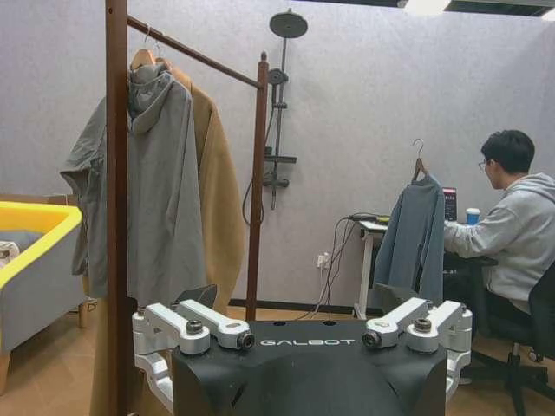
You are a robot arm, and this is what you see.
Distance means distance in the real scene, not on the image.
Measure how far the spot at x=502, y=49 and the spot at x=445, y=140 are from each other.
=> Around 0.72 metres
Find the depth of the spot at x=88, y=363.
=> Around 1.73 metres
Give me the range from the camera to the spot at x=443, y=47.
=> Around 2.35 metres
What distance is the spot at x=524, y=149 from the camera at?
=> Around 1.53 metres
I want to know how far the spot at x=88, y=363 is from the spot at x=381, y=138.
=> Around 2.26 metres
Not the pixel distance, the real one: how far is the spot at x=524, y=149 from the spot at x=443, y=47?
=> Around 1.20 metres
How much distance separates the camera from the spot at x=445, y=140?
=> Around 2.43 metres
